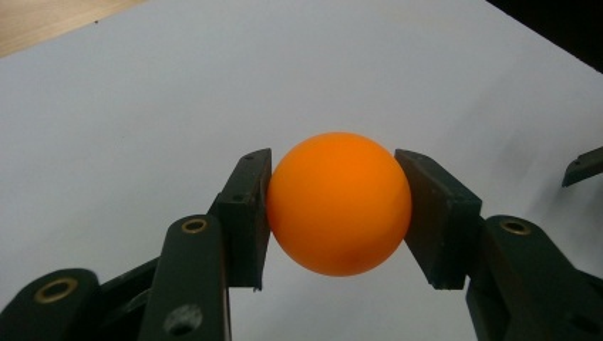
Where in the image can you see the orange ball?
(339, 203)

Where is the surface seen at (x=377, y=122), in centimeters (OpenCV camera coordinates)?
(6.9, -4.2, 27.4)

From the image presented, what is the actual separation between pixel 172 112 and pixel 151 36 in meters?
0.088

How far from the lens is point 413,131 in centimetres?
27.6

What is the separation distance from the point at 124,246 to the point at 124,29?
197 millimetres

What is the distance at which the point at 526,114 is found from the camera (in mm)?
311

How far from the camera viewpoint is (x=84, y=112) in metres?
0.229

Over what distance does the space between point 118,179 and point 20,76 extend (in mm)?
121

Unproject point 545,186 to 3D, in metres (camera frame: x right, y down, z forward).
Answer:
(0.220, 0.015, 0.273)

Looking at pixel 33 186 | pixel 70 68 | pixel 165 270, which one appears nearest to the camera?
pixel 165 270

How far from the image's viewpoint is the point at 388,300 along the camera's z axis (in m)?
0.205

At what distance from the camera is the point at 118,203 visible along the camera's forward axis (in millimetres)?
204

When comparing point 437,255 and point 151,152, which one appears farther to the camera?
point 151,152

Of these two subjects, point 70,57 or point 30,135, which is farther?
point 70,57

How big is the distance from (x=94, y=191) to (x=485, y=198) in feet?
0.978

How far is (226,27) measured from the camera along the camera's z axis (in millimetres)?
294

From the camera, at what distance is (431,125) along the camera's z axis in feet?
0.928

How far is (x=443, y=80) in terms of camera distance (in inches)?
12.35
